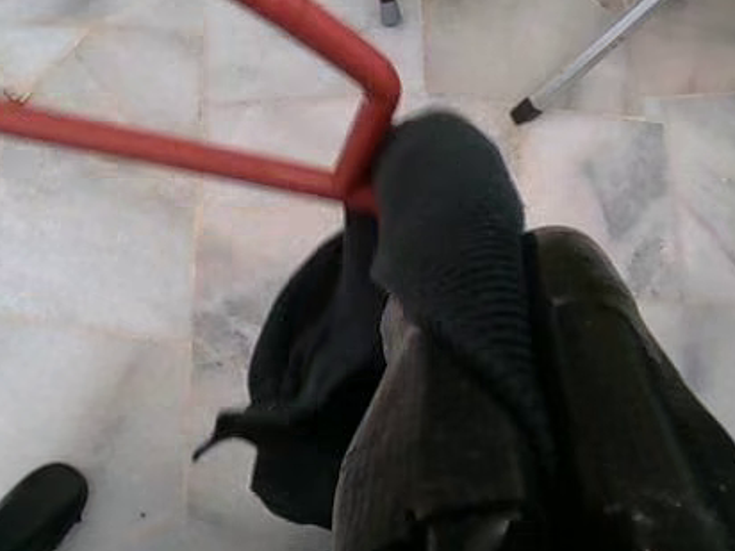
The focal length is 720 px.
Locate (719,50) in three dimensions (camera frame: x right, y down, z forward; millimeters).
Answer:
(489, -312, 985)

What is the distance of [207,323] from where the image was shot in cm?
79.0

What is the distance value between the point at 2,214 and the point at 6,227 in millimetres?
16

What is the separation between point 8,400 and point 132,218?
23.1 cm

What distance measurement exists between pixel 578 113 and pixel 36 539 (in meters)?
0.777

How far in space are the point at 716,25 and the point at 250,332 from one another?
30.46 inches

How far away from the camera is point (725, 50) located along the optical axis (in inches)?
38.82

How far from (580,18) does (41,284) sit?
29.79 inches

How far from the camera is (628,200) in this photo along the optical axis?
34.69 inches

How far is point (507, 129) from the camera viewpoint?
2.948 feet

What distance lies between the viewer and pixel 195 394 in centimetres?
76.1

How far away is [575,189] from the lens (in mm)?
878

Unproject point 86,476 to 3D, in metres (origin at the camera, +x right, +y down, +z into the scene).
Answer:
(-0.280, 0.202, 0.715)

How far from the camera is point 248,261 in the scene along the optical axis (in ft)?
2.653

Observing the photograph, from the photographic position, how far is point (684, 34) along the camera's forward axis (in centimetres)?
98.7

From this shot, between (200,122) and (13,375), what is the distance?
0.348m

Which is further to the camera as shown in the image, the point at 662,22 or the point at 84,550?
the point at 662,22

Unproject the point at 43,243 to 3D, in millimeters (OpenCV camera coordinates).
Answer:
(-354, -34, 802)

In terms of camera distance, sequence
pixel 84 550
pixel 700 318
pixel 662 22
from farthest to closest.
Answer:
pixel 662 22, pixel 700 318, pixel 84 550

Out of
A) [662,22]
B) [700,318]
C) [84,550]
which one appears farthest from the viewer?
[662,22]

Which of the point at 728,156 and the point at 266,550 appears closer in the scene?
the point at 266,550

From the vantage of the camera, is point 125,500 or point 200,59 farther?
point 200,59

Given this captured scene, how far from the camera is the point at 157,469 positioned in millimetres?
731
